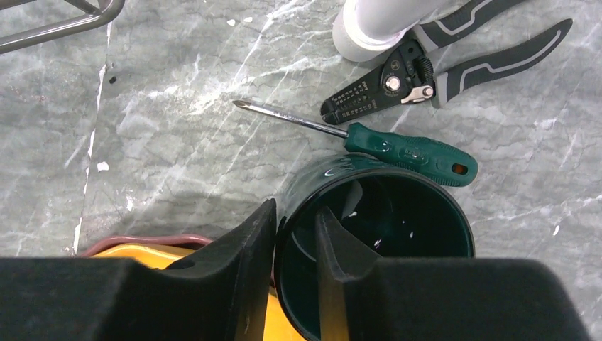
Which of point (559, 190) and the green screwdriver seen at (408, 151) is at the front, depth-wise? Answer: The green screwdriver seen at (408, 151)
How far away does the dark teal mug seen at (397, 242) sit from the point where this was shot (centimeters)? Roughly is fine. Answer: 18 centimeters
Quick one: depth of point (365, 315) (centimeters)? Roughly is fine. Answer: 4 centimeters
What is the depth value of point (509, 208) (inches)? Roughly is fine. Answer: 9 inches
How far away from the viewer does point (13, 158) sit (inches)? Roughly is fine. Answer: 7 inches
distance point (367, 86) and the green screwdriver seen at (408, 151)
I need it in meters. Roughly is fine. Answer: 0.05 meters
